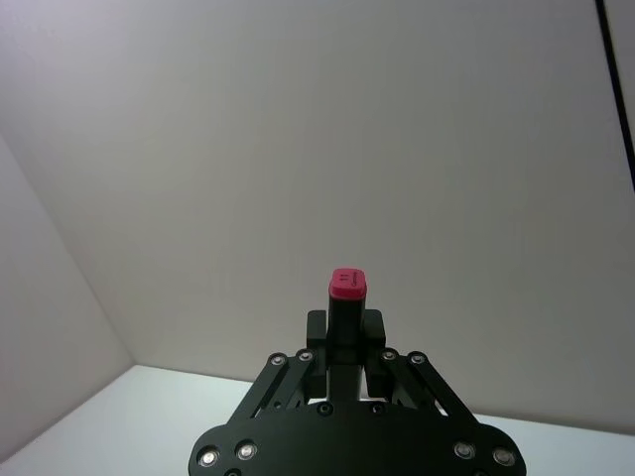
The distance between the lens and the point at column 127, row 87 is 50.5 centimeters.
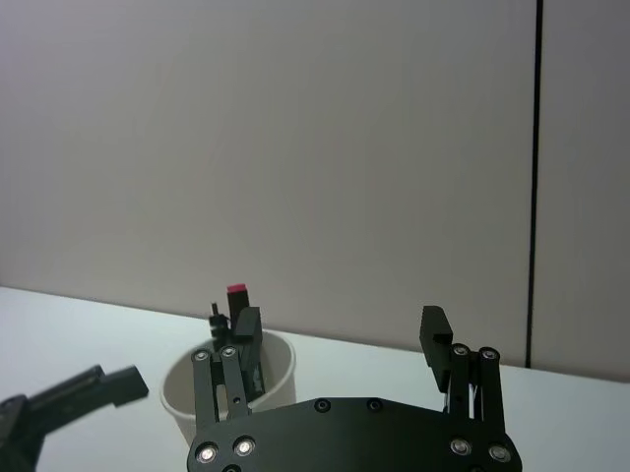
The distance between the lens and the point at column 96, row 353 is 50.7 centimeters.
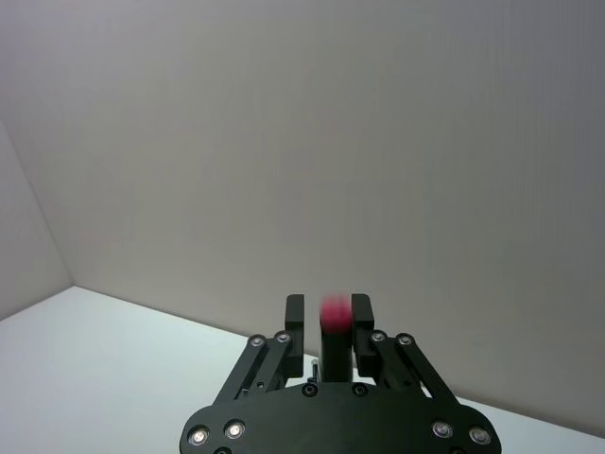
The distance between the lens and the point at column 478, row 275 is 31.4 centimeters.
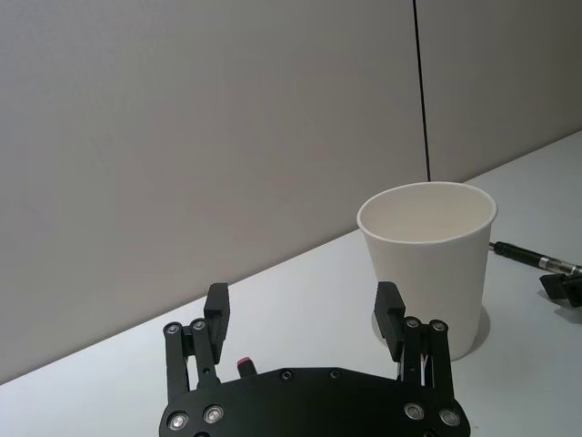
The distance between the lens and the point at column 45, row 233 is 33.3 centimeters.
